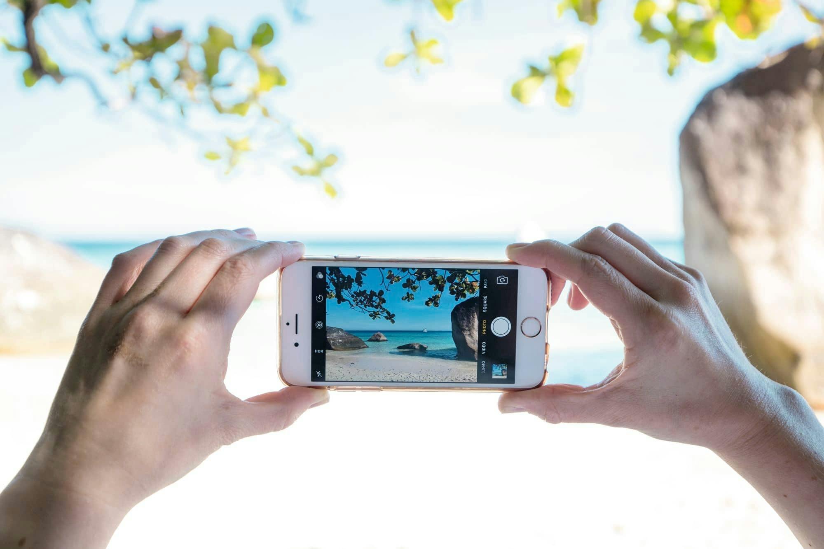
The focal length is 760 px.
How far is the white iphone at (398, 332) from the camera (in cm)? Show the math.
Opposite edges: (279, 321), (548, 325)
Physical span across the view ≈ 13.5 cm
Apparent span = √((548 - 279)² + (325 - 321)²) = 269 px
Distance from the camera = focal length × physical span / apparent span = 760 × 13.5 / 269 = 38.1 cm
